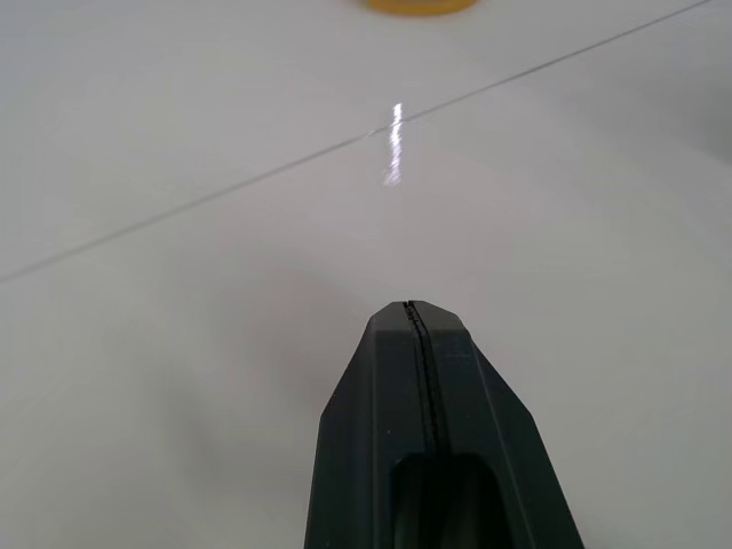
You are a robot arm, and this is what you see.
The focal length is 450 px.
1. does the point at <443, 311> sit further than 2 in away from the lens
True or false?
true
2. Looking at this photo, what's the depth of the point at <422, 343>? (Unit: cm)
7.3
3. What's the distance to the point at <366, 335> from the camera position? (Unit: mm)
80
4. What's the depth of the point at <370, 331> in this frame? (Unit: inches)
3.2
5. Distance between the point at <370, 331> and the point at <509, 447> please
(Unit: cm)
3.0
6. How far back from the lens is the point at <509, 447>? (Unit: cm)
6.0
